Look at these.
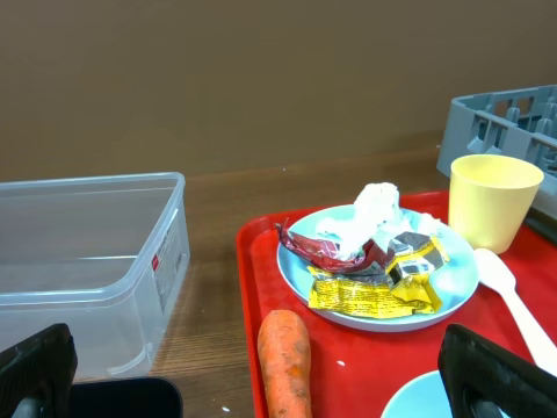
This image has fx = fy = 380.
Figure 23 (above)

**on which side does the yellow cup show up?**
right

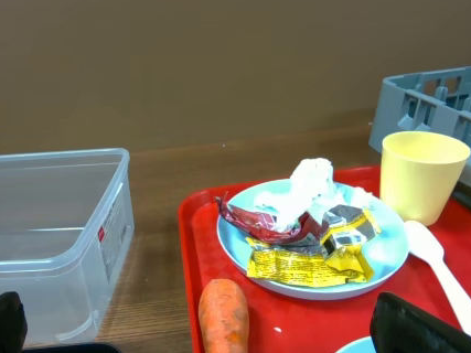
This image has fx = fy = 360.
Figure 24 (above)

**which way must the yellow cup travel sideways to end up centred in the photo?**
left

